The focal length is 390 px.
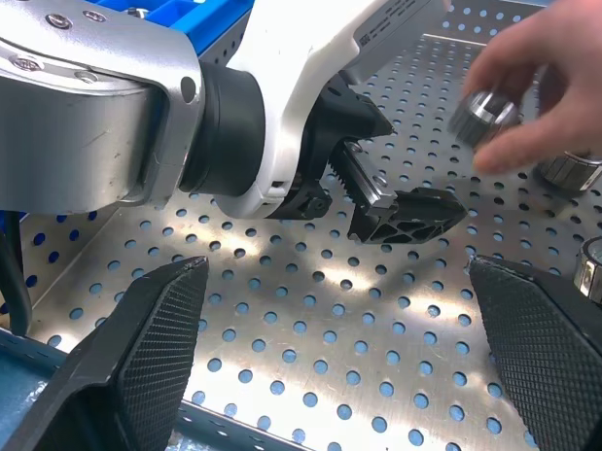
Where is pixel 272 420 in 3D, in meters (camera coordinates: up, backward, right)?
(-0.082, -0.161, -0.012)

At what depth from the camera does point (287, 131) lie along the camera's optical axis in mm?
128

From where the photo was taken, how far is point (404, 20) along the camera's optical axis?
4.86 inches

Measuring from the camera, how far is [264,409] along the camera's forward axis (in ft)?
0.539

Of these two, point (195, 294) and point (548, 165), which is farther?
point (548, 165)

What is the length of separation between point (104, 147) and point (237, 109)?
4.5 centimetres

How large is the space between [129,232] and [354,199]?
0.140 m

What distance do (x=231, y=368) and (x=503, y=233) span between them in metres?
0.177

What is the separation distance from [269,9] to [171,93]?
0.053 meters

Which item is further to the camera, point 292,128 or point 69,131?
point 292,128

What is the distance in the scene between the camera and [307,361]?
0.178 m

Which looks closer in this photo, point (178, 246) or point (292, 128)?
point (292, 128)

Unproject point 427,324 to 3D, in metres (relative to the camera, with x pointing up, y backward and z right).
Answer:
(-0.049, -0.192, 0.063)

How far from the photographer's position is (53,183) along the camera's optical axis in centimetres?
9.8

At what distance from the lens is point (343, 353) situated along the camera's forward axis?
18.1 centimetres

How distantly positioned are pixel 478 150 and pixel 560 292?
147mm

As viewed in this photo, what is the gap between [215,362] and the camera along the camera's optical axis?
17.8cm

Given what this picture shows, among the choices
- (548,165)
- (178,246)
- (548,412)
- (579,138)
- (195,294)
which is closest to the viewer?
(548,412)

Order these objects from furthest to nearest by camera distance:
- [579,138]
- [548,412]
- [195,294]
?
[579,138] > [195,294] > [548,412]

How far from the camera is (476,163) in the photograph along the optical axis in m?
0.203

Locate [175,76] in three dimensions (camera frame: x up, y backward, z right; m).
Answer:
(0.042, -0.108, -0.036)

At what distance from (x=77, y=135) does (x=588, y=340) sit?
116mm

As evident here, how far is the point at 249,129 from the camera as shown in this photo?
5.11 inches
